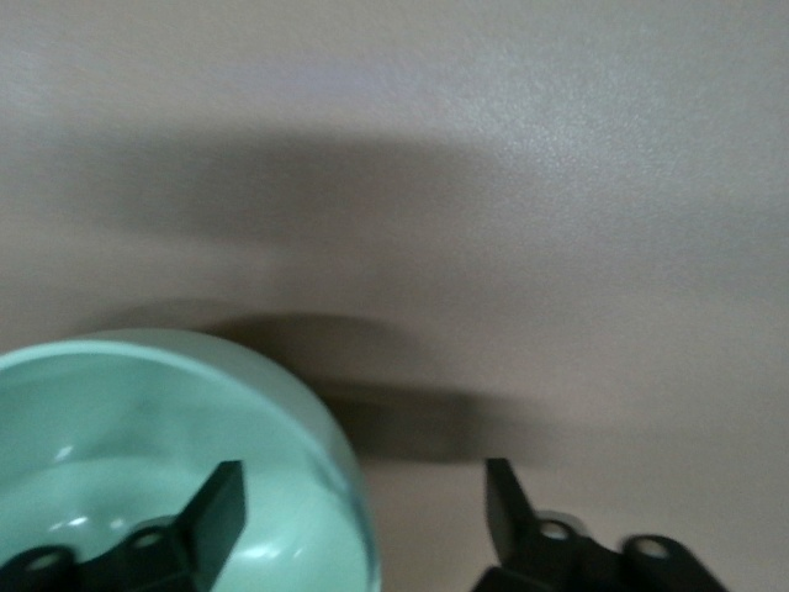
Wrist image vertical direction from the gripper axis for the green bowl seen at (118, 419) ... up
the green bowl lateral offset from the gripper axis (inches) ... left 3.6
